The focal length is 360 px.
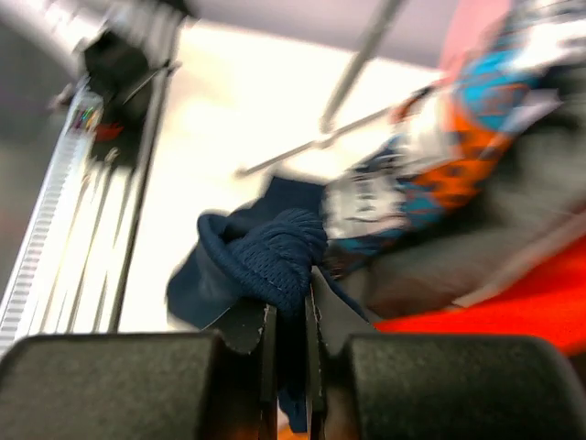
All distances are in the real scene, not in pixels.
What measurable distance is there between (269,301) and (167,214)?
1.633 ft

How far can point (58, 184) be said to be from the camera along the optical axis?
0.53 meters

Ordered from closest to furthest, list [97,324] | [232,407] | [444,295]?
[232,407]
[444,295]
[97,324]

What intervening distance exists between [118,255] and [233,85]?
0.40 m

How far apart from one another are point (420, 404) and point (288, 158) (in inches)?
25.45

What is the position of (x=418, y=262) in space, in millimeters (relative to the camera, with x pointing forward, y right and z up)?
(337, 115, -36)

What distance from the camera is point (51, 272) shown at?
1.576 ft

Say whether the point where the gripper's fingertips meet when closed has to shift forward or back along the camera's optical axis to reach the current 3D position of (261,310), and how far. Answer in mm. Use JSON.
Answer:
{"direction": "back", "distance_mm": 55}

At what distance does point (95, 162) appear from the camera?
1.843ft

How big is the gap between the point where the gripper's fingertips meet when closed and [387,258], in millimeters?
243

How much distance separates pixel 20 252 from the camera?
481 mm

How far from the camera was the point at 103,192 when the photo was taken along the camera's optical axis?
0.55 metres

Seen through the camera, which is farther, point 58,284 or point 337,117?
point 337,117

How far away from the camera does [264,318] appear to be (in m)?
0.09

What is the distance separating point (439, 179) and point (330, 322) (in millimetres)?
236

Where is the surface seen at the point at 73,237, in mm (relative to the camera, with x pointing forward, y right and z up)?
(507, -318, -20)

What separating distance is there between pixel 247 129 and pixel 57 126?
0.31 meters

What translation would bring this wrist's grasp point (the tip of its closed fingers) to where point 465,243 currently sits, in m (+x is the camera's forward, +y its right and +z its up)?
(0.149, 0.143, 0.003)

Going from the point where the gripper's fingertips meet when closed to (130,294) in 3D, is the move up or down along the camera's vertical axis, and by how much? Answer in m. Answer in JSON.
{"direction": "down", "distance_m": 0.078}

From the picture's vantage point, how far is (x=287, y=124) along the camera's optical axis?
698mm

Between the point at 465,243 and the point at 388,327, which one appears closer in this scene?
the point at 465,243

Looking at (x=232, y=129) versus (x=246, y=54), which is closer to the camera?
(x=232, y=129)

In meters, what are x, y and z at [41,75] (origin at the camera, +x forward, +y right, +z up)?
(0.609, -0.438, 0.255)

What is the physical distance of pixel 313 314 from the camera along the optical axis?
0.09 meters

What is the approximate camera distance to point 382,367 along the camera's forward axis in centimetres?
3.4

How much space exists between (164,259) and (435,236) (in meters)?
0.38

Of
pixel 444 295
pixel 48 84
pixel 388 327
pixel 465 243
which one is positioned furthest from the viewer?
pixel 48 84
